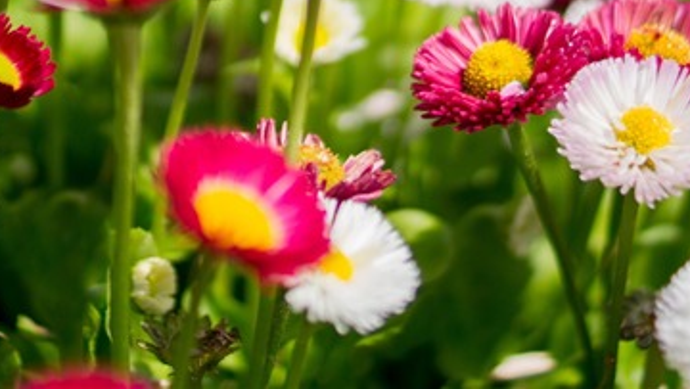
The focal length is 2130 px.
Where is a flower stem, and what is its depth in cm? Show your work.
Position in the image: (551, 232)
Edges: (514, 125), (591, 365)
Apparent span = √((591 − 514)² + (365 − 125)²) = 252 px
Actual span ≈ 5.2 cm
Depth = focal length × actual span ÷ apparent span = 2130 × 5.2 ÷ 252 = 44.0 cm
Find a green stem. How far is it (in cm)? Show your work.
Position in the image: (123, 179)
Edges: (119, 366), (127, 22)
Apparent span = √((127 − 119)² + (366 − 22)²) = 344 px
Actual span ≈ 6.4 cm
Depth = focal length × actual span ÷ apparent span = 2130 × 6.4 ÷ 344 = 39.6 cm
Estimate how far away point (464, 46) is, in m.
0.44
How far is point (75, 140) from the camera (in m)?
0.55
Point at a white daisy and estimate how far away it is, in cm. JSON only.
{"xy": [644, 129], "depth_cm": 41.3}
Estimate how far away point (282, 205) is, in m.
0.37
